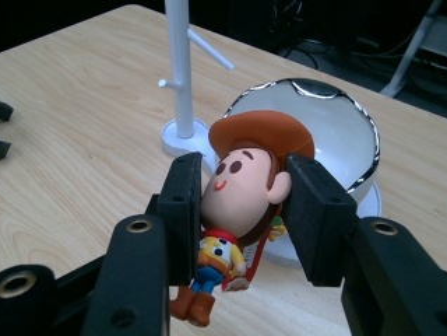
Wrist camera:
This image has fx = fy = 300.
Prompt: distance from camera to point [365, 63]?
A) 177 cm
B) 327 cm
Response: A

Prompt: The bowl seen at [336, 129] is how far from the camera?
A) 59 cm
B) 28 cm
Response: B

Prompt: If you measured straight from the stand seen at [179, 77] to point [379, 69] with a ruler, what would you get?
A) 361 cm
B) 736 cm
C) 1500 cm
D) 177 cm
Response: D

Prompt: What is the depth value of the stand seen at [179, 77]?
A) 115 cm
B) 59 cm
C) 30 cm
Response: C

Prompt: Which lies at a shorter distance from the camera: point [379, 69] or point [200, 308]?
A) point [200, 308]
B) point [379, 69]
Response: A

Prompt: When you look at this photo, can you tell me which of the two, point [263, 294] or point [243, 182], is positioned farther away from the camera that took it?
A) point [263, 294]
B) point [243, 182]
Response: A

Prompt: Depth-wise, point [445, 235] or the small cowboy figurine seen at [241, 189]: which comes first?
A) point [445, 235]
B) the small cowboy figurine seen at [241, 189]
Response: B

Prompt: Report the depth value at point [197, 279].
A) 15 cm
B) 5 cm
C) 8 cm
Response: C

